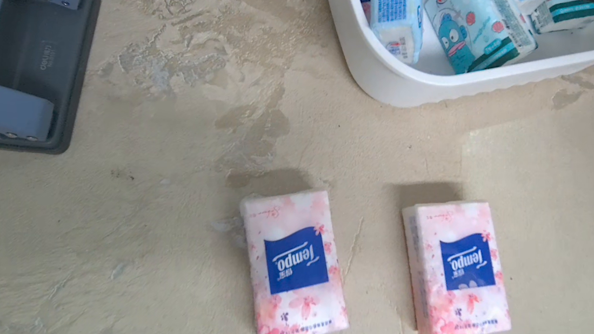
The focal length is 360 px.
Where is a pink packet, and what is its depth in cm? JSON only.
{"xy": [293, 254], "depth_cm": 19.6}
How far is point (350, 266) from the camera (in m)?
0.23
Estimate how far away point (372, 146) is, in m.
0.26
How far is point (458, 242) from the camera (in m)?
0.22
